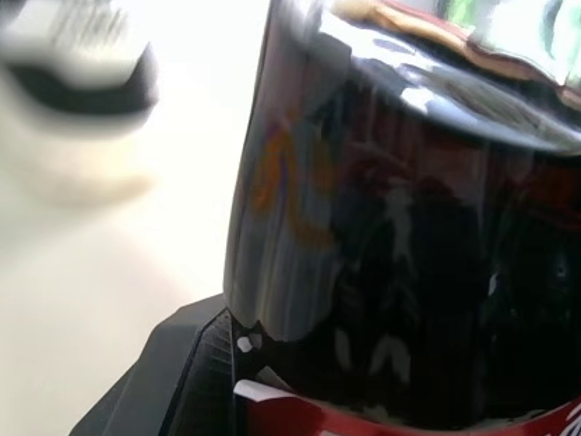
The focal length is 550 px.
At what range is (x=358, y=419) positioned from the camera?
58mm

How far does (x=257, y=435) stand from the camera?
0.223 ft

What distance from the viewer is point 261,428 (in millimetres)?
67

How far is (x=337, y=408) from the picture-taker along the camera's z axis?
5.9 centimetres

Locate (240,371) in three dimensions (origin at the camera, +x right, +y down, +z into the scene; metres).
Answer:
(-0.006, 0.020, 0.070)

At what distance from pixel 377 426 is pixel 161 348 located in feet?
0.10

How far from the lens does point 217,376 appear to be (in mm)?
73

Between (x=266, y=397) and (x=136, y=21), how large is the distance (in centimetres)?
29.6

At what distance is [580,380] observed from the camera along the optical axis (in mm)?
60

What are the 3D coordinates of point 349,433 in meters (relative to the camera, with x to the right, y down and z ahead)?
(0.007, 0.024, 0.059)

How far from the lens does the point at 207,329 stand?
0.07m

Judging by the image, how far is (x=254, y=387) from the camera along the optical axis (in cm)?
6.7

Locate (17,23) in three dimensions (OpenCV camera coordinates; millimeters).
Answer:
(-140, -100, 305)

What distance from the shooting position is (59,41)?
0.30 meters
